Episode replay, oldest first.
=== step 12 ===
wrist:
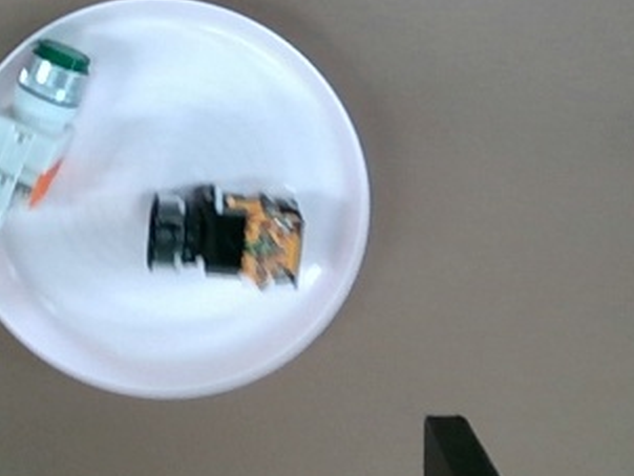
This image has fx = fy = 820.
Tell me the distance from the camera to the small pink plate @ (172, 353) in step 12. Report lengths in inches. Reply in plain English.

Close to 15.6 inches.

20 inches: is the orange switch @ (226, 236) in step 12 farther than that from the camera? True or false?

false

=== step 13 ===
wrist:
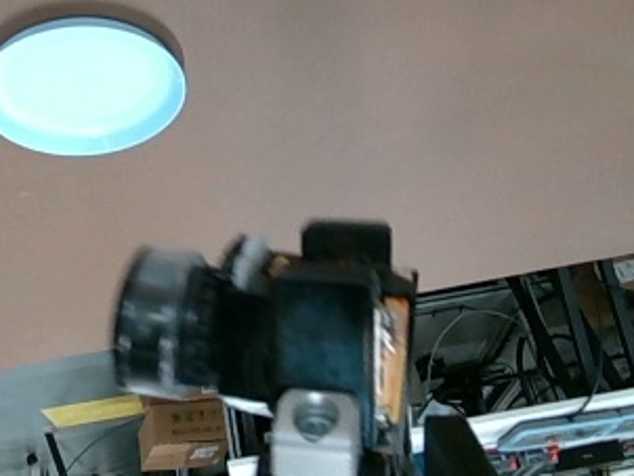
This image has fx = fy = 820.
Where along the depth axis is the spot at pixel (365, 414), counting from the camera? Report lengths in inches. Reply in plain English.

12.3 inches, roughly.

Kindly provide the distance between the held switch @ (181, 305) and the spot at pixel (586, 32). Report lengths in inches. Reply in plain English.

Roughly 23.9 inches in a straight line.

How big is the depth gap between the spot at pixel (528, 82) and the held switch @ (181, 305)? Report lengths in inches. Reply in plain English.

The spot at pixel (528, 82) sits 20.6 inches further back.

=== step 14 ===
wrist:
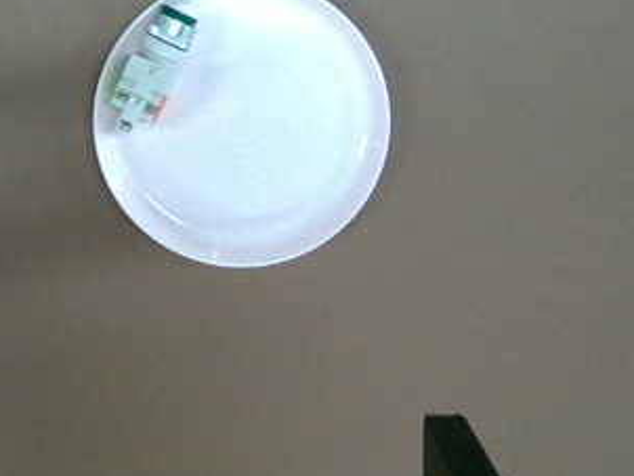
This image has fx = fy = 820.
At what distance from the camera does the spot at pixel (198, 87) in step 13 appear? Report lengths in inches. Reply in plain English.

Roughly 29.5 inches.

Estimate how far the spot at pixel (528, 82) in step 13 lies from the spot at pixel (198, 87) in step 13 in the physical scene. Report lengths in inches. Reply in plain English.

That's roughly 13.7 inches.

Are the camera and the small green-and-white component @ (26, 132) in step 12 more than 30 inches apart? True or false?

false

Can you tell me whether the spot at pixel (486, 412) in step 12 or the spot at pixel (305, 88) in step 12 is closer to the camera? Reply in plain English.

Should be the spot at pixel (305, 88) in step 12.

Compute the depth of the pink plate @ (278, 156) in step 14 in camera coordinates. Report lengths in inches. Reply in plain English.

It's about 20.6 inches away.

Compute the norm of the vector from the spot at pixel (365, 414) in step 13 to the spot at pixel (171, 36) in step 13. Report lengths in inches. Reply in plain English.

Roughly 18.2 inches.

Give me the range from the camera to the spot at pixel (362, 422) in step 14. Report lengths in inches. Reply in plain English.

Approximately 23.2 inches.

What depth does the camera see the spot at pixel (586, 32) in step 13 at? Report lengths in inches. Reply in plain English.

Roughly 31.5 inches.

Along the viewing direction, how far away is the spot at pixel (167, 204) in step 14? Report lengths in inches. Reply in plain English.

Depth: 20.6 inches.

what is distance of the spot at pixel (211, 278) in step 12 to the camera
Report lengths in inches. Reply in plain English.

The depth is 15.2 inches.

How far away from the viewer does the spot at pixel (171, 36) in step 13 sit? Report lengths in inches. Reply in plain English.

Looks like 26.8 inches.

